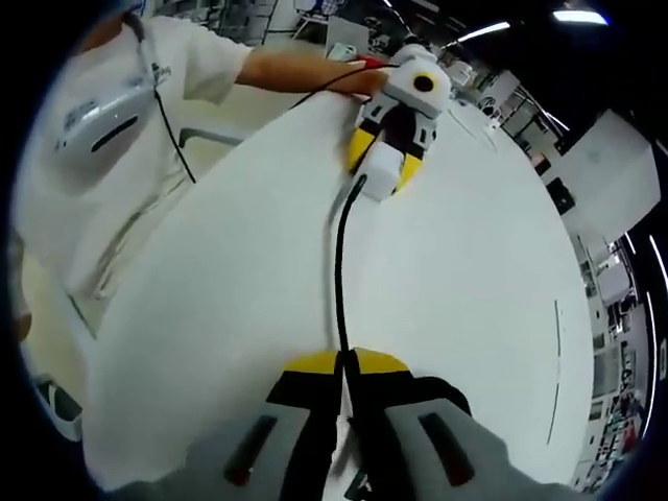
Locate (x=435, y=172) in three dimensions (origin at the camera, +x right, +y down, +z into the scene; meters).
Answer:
(0.130, -0.120, 0.289)

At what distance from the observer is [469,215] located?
0.272 m

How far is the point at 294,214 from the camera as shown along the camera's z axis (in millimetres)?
169

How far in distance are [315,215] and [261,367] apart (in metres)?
0.121

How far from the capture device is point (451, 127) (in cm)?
46.7

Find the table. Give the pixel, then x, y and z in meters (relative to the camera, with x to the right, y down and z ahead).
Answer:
[480, 313], at (0.141, 0.062, 0.196)

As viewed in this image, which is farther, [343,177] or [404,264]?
[343,177]

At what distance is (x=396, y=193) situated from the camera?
0.748 ft

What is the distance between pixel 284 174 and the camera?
0.184 meters

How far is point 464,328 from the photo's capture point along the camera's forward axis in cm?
18.0

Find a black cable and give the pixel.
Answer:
(338, 278)

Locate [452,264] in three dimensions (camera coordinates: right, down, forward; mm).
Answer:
(110, 10, 211)

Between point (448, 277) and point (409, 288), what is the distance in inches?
2.11

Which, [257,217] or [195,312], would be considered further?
[257,217]

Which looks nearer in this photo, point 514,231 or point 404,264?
point 404,264

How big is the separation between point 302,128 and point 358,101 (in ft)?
0.570

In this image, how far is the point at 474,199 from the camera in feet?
0.998

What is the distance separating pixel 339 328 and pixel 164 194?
368 millimetres

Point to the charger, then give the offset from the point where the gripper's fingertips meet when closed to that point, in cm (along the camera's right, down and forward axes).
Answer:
(381,172), offset (2.0, -12.9, 6.0)

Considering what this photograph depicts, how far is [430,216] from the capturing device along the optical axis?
232 mm
